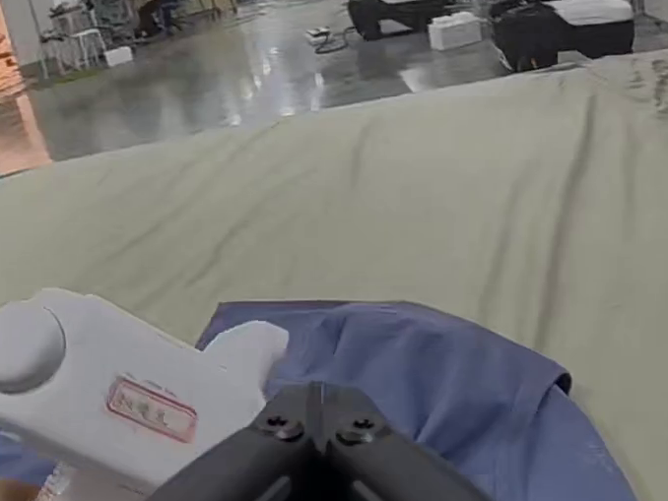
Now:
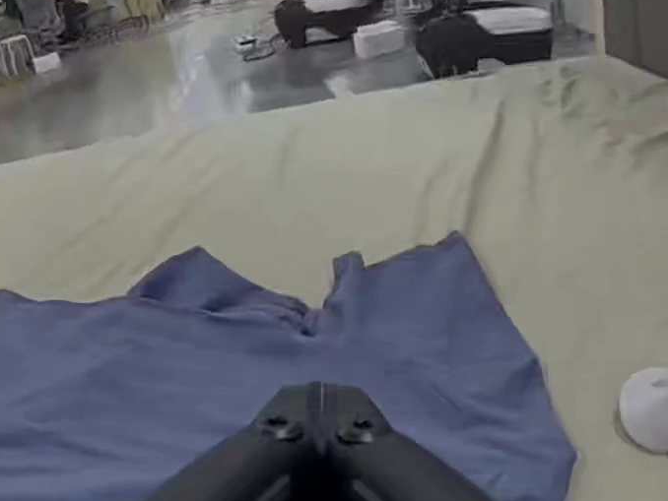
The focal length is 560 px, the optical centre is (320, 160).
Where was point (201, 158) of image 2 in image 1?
[271, 155]
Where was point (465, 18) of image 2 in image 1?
[544, 9]
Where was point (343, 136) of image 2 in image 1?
[419, 133]
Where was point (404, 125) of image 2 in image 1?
[488, 121]
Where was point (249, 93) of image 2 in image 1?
[323, 86]
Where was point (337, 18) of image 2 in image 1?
[411, 9]
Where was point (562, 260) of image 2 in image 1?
[666, 279]
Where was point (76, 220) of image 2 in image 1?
[136, 220]
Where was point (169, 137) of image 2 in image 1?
[239, 132]
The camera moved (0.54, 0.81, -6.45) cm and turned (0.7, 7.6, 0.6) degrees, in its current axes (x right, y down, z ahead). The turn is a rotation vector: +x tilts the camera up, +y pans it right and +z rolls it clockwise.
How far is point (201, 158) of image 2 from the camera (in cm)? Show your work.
In image 1: (271, 155)
Lens distortion: small
Without the rotation = (271, 155) rotated by (-0.7, -7.6, -0.6) degrees = (195, 163)
Shift in x = 195 − 201 = -6 px, too small to triangulate
Estimated depth ≈ 102.3 cm
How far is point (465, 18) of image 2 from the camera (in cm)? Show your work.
In image 1: (544, 9)
Lens distortion: too large to triangulate
Estimated depth ≈ 262.9 cm
